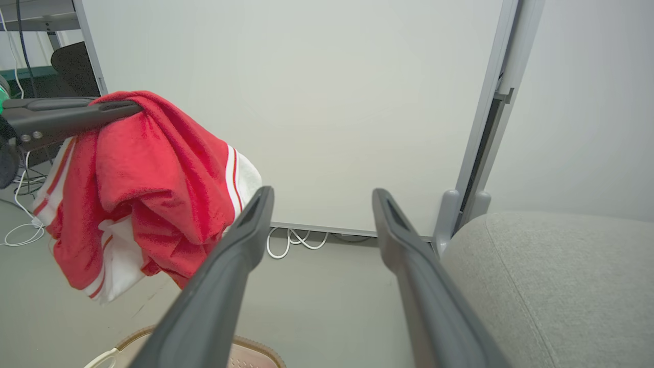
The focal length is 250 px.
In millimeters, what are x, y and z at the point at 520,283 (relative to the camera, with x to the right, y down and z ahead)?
(220, 113, 273)

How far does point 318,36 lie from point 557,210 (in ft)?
2.432

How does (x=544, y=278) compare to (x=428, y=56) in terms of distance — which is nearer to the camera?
(x=544, y=278)

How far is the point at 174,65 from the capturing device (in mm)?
609

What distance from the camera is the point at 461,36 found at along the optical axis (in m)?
0.495

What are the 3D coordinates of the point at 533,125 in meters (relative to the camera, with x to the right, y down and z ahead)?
(0.473, -0.131, 0.549)

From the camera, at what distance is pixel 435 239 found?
2.363 ft

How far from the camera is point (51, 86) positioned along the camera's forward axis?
1324mm

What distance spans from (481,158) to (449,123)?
0.132m

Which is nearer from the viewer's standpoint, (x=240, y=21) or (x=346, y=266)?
(x=240, y=21)

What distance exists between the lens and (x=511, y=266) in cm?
29.6

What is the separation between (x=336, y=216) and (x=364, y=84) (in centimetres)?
37.7

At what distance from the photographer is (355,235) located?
2.802ft

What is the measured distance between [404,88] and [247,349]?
590 millimetres

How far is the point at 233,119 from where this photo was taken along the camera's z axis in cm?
65.3

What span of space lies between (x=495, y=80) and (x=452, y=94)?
8.9 cm

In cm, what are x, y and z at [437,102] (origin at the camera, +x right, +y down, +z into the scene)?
(25.6, -18.2, 56.1)

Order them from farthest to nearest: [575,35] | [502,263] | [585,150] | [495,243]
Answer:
[585,150] → [575,35] → [495,243] → [502,263]

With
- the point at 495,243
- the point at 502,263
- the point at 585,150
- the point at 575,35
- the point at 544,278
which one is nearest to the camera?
the point at 544,278

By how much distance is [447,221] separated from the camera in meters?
0.694

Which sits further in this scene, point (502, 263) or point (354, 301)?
point (354, 301)

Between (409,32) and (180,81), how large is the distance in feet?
1.824

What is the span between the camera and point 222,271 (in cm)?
6.9
